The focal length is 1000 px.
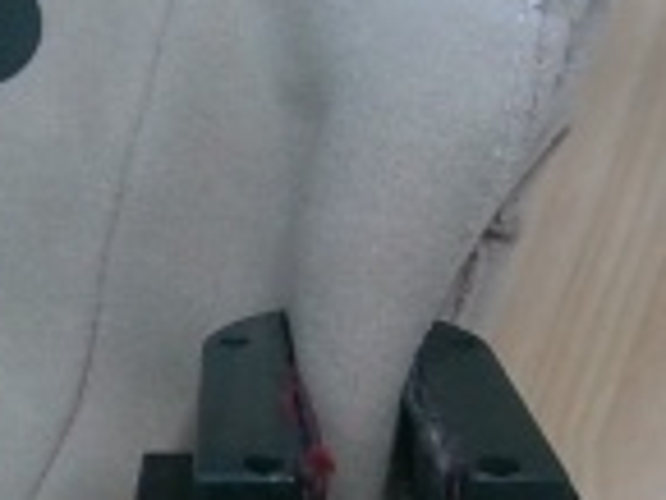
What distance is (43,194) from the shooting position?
0.387 feet

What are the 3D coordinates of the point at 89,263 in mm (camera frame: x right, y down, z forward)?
(-28, 2, 113)

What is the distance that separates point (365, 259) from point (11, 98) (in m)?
0.054

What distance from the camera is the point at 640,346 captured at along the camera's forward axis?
20.4 cm

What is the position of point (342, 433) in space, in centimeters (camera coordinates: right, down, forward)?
(0.1, 1.8, 9.5)

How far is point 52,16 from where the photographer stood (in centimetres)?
13.0

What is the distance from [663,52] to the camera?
237 mm

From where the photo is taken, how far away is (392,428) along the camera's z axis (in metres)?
0.095

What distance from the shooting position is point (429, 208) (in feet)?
0.334

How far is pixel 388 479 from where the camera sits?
3.65 inches

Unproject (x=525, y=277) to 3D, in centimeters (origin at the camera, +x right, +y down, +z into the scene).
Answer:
(4.0, 0.6, 21.5)

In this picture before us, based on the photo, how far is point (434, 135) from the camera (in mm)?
104

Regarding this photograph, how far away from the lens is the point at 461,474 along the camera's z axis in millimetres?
74

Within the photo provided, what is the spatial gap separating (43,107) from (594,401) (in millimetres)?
125

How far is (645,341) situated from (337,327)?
0.401ft
